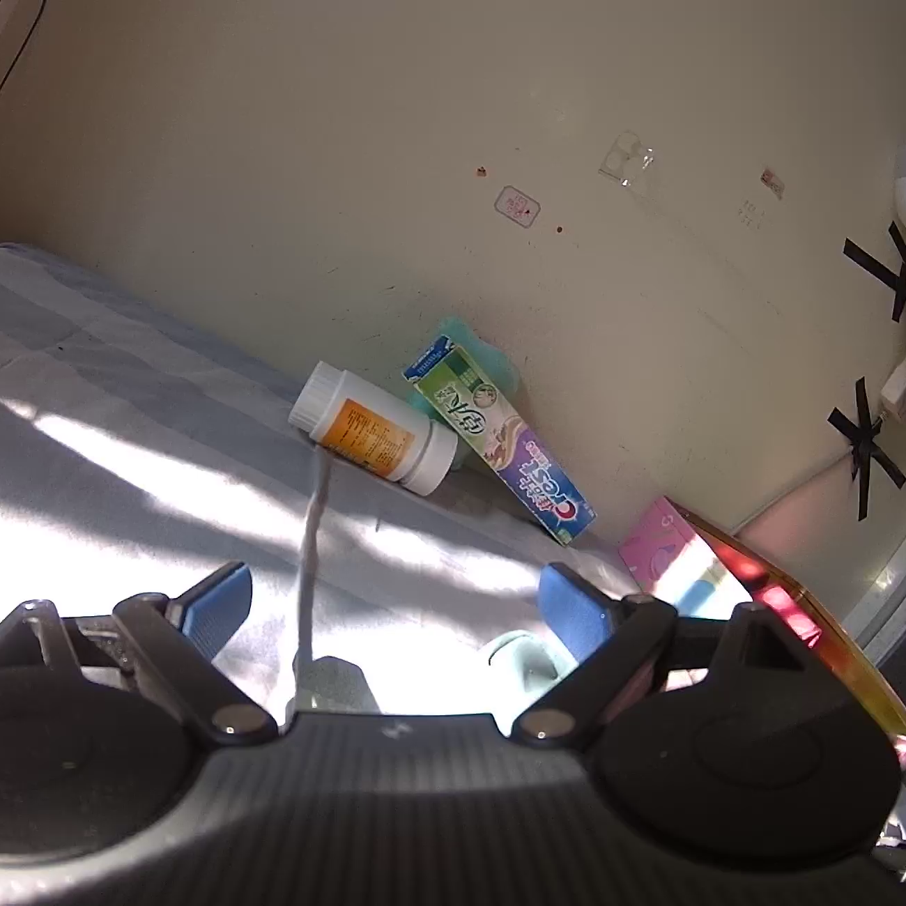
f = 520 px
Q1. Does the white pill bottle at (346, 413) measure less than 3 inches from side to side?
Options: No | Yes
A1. Yes

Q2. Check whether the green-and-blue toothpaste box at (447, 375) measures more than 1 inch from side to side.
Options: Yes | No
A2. Yes

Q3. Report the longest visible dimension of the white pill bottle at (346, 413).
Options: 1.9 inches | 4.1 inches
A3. 4.1 inches

